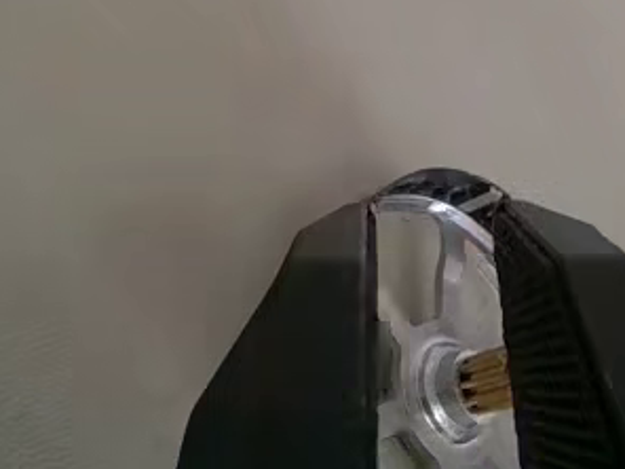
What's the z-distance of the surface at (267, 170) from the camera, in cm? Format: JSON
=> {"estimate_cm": 15.7}
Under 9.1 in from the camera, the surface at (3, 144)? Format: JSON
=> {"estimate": true}
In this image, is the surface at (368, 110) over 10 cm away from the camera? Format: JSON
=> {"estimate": true}
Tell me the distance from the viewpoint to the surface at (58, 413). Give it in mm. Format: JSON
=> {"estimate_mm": 110}
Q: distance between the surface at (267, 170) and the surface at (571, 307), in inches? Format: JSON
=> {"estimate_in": 3.6}
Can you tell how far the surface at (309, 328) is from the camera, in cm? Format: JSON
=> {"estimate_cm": 7.1}
